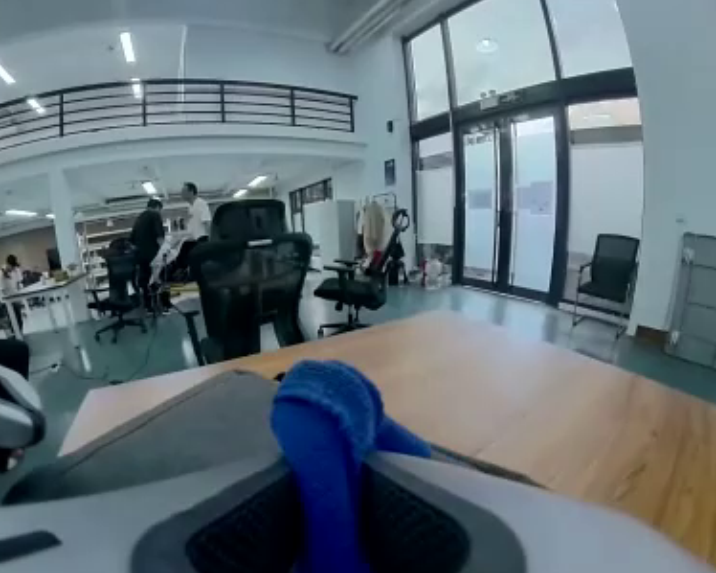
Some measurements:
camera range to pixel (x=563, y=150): 119.3 inches
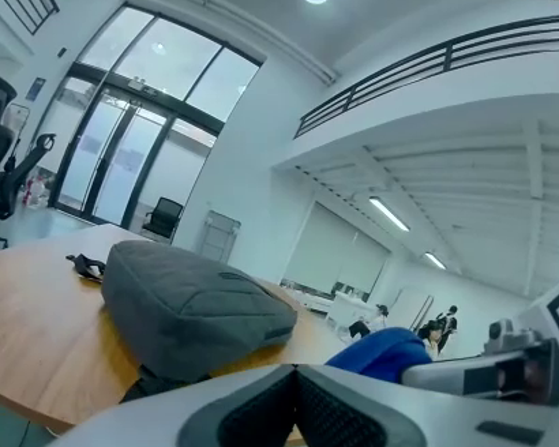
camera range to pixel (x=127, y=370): 7.9 inches
